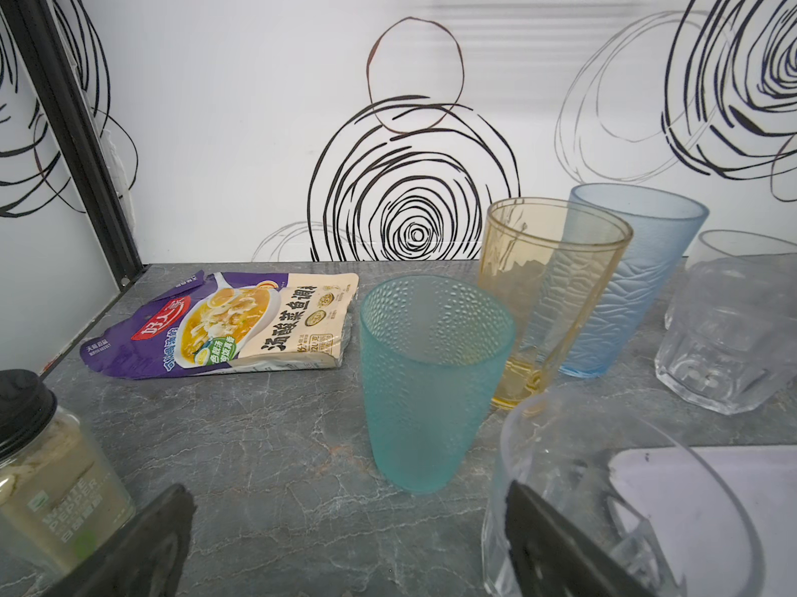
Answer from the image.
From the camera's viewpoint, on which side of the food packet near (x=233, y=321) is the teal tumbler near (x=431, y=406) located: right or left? right
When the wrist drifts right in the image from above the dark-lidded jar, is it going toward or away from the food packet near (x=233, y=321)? toward
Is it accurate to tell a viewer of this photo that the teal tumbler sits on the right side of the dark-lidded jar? yes
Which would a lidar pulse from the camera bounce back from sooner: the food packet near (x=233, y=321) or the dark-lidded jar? the dark-lidded jar
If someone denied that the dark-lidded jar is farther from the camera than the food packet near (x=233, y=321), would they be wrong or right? right
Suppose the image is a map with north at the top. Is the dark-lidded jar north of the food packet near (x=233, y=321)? no
